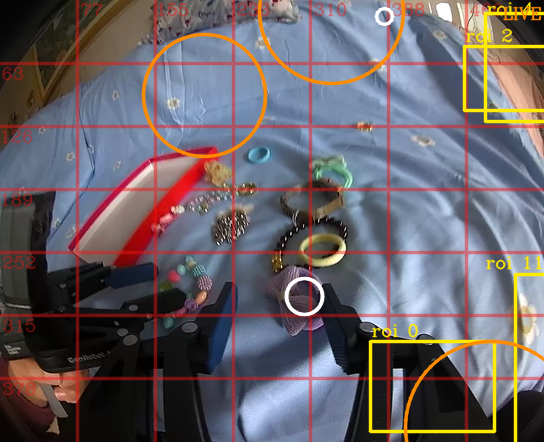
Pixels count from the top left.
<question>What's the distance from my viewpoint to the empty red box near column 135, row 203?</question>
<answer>32.3cm</answer>
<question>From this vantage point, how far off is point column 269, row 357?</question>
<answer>10.9cm</answer>
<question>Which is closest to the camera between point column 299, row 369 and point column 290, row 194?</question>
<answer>point column 299, row 369</answer>
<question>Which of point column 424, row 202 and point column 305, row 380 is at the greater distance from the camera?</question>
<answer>point column 424, row 202</answer>
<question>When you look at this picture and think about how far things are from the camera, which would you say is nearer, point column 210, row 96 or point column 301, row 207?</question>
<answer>point column 301, row 207</answer>
